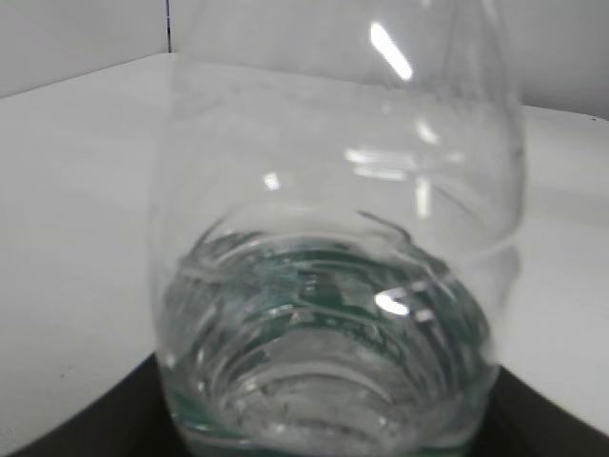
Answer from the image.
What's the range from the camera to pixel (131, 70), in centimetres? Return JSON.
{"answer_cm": 54.5}

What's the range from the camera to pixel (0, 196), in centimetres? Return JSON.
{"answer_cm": 28.5}

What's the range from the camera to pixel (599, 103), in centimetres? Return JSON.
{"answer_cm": 53.7}

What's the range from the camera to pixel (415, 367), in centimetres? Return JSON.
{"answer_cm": 10.0}

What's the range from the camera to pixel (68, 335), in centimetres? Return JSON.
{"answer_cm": 19.5}

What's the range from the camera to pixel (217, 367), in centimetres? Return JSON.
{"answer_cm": 9.7}

